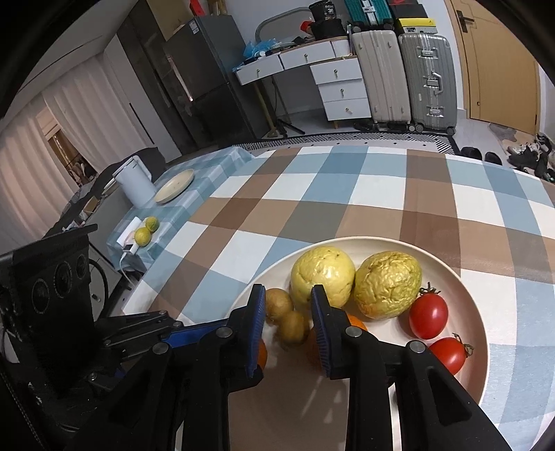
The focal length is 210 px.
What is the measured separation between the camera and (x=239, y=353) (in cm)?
7.2

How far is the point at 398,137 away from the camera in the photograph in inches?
46.90

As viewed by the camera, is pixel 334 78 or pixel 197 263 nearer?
pixel 197 263

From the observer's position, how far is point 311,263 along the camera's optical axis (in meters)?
0.142

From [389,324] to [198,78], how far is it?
7.378 ft

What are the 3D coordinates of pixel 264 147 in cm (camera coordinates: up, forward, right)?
(80.1, 171.8, -19.6)

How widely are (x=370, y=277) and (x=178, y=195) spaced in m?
0.755

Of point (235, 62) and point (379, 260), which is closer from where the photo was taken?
point (379, 260)

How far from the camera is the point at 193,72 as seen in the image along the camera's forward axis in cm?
139.2

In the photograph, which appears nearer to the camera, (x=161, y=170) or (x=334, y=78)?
(x=334, y=78)

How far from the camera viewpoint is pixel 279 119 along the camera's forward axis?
1878mm

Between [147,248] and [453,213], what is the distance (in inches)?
27.40

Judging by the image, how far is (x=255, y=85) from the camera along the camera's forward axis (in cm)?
150.3

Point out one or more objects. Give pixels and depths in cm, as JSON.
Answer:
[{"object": "small brown fruit", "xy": [293, 326], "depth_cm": 13.6}]

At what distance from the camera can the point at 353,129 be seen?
1451 mm

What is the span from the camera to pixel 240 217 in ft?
0.978

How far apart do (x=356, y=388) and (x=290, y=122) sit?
87.86 inches

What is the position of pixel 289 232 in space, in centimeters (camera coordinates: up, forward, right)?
(0.8, 24.3, 0.2)
